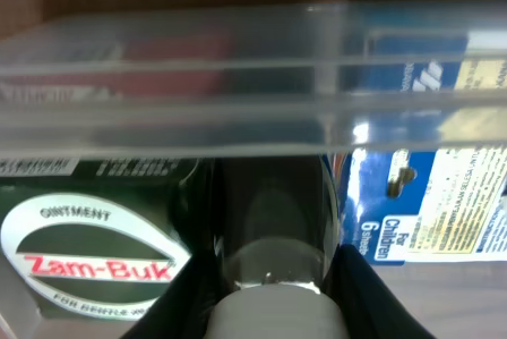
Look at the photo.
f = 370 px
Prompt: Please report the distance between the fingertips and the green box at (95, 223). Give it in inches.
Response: Something like 1.7 inches.

